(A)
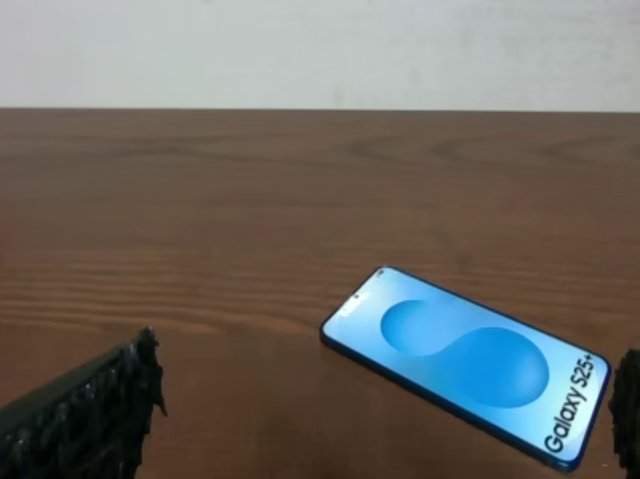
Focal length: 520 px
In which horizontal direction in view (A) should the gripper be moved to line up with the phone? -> right
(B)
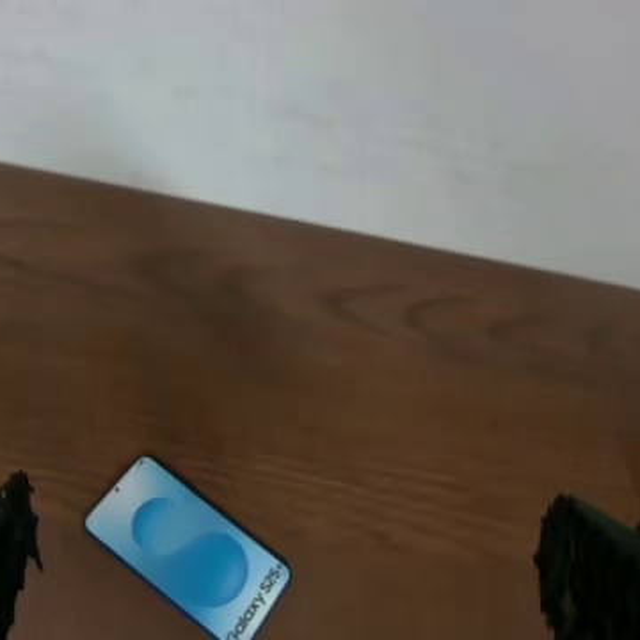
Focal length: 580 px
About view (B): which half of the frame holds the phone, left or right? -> left
